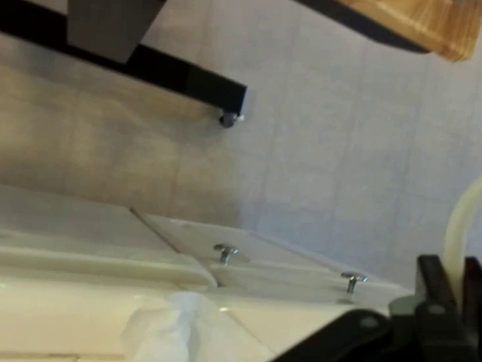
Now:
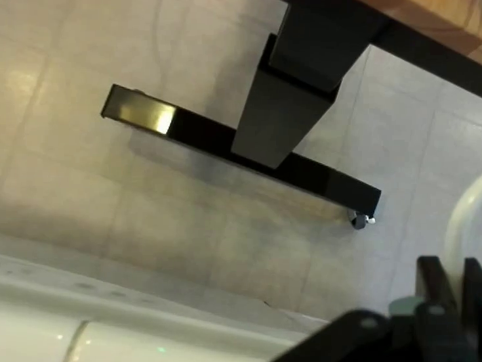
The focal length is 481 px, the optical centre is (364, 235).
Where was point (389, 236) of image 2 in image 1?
[260, 133]
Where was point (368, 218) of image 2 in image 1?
[236, 116]
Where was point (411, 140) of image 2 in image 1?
[277, 30]
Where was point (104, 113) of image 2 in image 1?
out of view
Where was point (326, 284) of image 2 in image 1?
[198, 185]
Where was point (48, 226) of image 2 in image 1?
out of view
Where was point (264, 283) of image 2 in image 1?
[130, 188]
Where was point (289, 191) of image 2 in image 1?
[146, 88]
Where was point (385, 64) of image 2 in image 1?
out of view
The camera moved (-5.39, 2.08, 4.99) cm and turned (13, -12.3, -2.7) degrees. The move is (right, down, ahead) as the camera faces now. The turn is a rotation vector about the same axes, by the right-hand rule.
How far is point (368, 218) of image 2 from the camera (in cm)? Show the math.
Match in image 1: (236, 116)
Lens distortion: small
Without the rotation = (236, 116) rotated by (-13, 12.3, 2.7) degrees = (347, 227)
Shift in x = 347 − 368 = -21 px
Pixels from centre = 347 − 364 = -17 px
Depth = (focal length × move right − pixels from centre × move ahead) ÷ shift = (481 × (-5.39) − (-17) × 4.99) ÷ (-21) = (-2592.59 − (-84.83)) ÷ (-21) = -2507.76 ÷ (-21) = 119.4 cm
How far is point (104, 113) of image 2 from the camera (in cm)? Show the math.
Match in image 1: out of view, so can't triangulate
Depth by eye ≈ 101.2 cm
